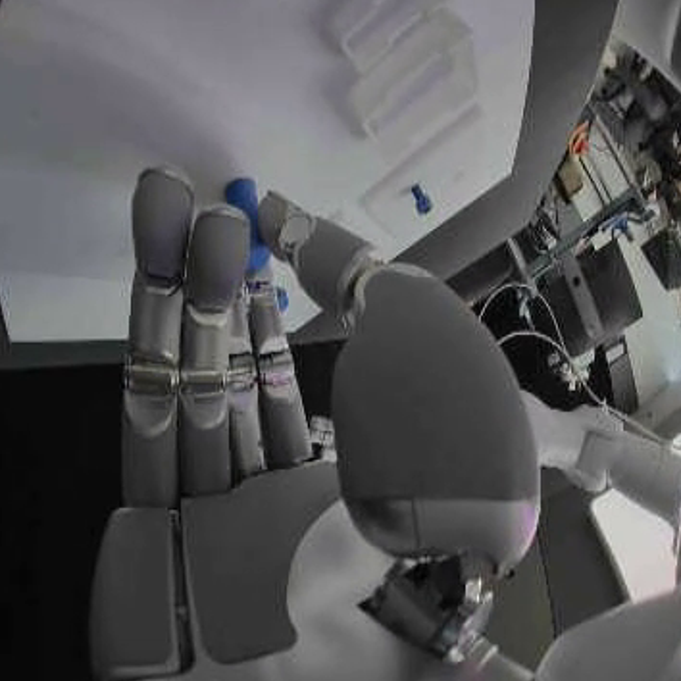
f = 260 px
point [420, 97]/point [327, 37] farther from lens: Point [420, 97].
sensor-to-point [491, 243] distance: 21.5 in.
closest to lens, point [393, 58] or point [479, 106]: Point [393, 58].
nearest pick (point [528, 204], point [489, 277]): Point [528, 204].
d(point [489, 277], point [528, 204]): 35.0 in.
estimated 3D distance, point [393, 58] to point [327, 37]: 1.5 in.
